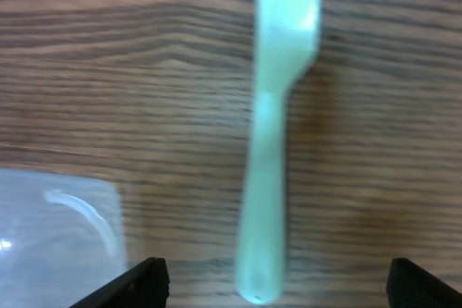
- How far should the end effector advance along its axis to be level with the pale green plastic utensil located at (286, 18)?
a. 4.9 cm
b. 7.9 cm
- a.
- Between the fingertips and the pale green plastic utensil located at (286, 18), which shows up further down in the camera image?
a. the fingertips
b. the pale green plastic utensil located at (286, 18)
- a.
